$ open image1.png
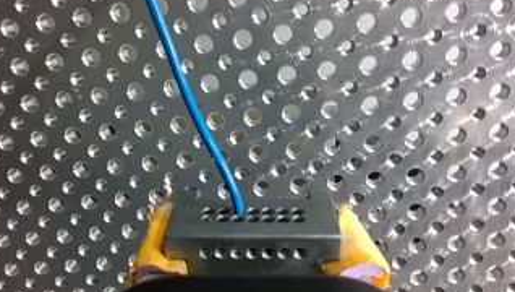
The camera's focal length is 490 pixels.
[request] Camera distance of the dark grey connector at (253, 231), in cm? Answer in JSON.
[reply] {"estimate_cm": 11.5}
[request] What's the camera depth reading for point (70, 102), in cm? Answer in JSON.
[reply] {"estimate_cm": 26.2}
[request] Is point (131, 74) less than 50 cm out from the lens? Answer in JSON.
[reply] {"estimate": true}
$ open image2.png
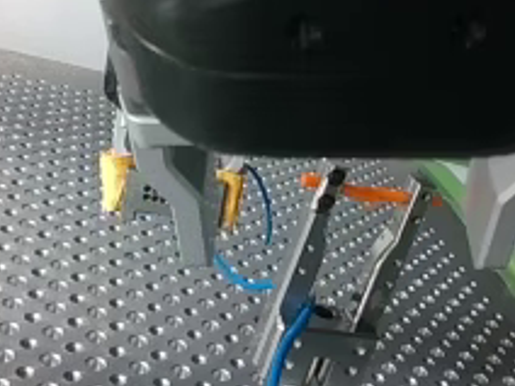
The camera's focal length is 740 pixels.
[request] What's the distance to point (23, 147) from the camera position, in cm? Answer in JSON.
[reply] {"estimate_cm": 52.7}
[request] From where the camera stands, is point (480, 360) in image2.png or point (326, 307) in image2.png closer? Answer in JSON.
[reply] {"estimate": "point (326, 307) in image2.png"}
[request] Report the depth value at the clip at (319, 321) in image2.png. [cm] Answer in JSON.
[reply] {"estimate_cm": 19.4}
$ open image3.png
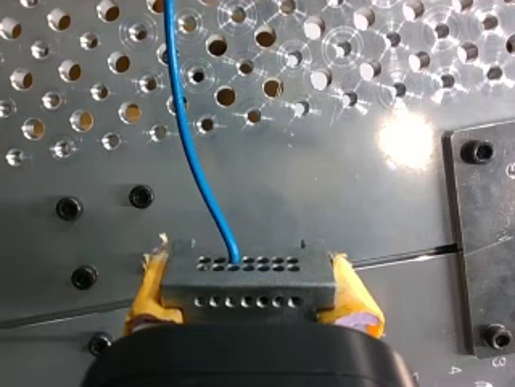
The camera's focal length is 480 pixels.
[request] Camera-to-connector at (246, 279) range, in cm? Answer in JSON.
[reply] {"estimate_cm": 11.3}
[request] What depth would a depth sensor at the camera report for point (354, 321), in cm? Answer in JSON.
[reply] {"estimate_cm": 11.2}
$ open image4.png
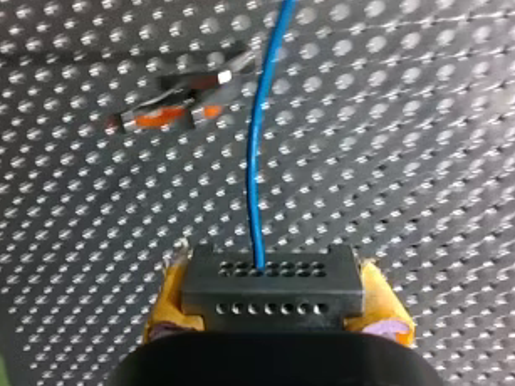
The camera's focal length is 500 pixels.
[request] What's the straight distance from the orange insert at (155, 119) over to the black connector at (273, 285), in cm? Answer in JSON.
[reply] {"estimate_cm": 8.5}
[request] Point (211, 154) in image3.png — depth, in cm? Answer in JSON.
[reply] {"estimate_cm": 20.3}
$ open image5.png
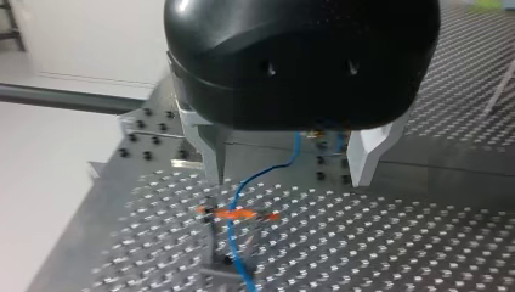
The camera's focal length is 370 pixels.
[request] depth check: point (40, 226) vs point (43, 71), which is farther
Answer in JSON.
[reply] {"estimate": "point (43, 71)"}
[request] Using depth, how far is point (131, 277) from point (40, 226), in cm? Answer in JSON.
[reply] {"estimate_cm": 109.1}
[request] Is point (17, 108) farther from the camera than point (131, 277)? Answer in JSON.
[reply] {"estimate": true}
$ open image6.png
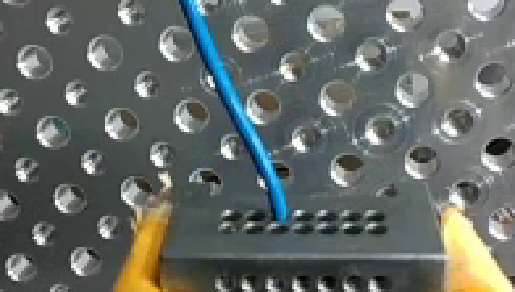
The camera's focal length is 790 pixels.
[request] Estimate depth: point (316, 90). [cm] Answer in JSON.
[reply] {"estimate_cm": 20.7}
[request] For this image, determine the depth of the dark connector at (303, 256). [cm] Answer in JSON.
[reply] {"estimate_cm": 11.3}
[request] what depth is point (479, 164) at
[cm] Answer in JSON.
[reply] {"estimate_cm": 20.6}
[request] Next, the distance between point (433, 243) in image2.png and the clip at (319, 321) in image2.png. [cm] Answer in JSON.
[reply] {"estimate_cm": 40.4}
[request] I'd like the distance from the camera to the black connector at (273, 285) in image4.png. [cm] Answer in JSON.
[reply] {"estimate_cm": 11.4}
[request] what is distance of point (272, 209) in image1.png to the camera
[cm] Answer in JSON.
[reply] {"estimate_cm": 12.3}
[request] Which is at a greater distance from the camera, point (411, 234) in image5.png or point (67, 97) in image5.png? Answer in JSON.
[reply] {"estimate": "point (67, 97) in image5.png"}
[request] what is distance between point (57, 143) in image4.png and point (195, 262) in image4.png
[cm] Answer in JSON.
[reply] {"estimate_cm": 27.6}
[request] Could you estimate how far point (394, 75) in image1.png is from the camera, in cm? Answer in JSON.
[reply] {"estimate_cm": 24.2}
